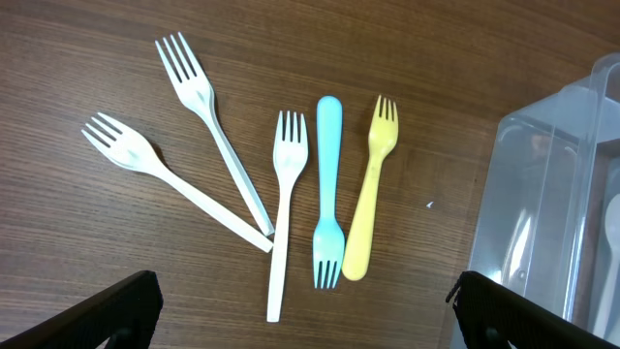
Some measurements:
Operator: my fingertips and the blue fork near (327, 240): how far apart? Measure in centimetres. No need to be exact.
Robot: 15cm
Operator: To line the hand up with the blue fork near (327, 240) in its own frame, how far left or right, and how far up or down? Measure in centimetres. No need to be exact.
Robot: right by 1cm / down by 8cm
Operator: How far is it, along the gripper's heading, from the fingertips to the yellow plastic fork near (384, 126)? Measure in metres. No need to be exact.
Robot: 0.19m
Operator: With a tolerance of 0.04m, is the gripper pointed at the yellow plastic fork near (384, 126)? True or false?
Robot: false
